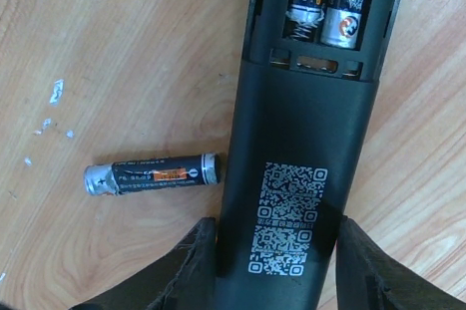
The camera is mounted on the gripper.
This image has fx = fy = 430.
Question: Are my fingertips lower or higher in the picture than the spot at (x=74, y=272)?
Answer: Higher.

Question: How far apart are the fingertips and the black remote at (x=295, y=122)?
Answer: Roughly 4.3 cm.

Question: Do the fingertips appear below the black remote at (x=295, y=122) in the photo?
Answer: Yes.

